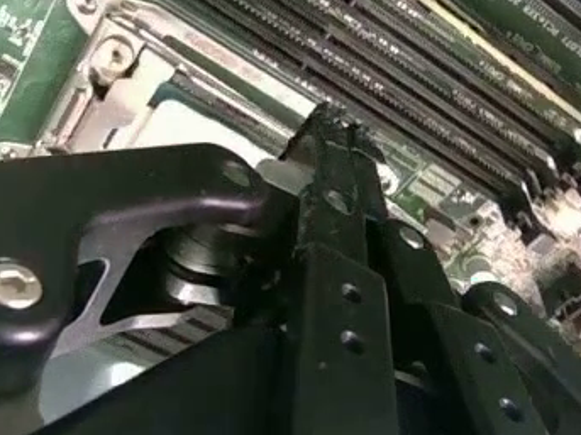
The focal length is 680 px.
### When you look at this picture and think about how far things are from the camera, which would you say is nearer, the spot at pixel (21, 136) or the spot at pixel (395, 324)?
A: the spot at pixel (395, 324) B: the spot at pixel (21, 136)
A

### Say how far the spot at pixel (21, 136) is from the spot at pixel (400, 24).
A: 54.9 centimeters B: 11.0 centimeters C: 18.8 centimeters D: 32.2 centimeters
B

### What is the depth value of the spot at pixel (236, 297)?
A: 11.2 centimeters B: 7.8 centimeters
A

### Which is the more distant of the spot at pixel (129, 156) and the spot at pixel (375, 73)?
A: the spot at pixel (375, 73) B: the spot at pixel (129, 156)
A

